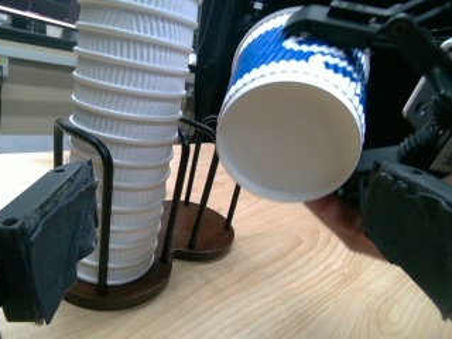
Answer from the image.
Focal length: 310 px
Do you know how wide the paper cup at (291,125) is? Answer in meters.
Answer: 0.05 m
